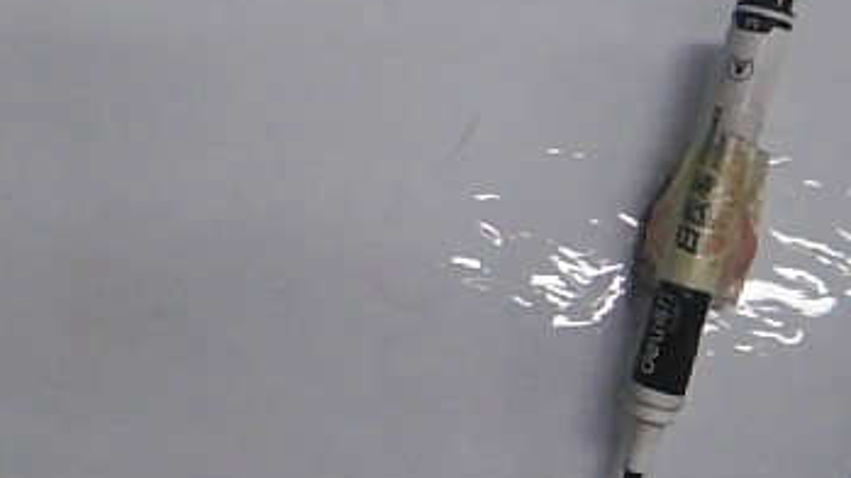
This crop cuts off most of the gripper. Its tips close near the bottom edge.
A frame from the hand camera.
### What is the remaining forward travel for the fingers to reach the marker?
roughly 184 mm

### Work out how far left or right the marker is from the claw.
right by 75 mm

